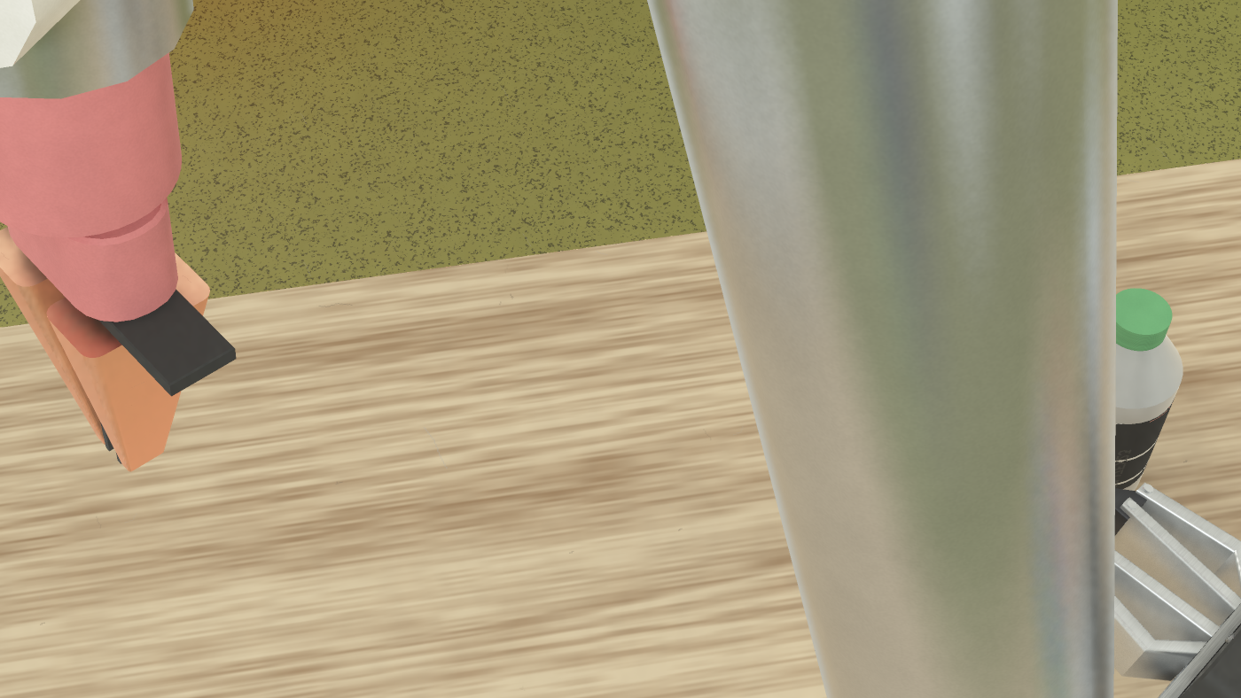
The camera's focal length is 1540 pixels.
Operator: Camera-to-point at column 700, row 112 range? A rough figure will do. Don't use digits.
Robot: ten inches
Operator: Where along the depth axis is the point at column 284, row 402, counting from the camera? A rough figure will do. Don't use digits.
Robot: thirty-six inches
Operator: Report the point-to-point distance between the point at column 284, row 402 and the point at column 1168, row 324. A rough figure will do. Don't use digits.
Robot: twenty inches
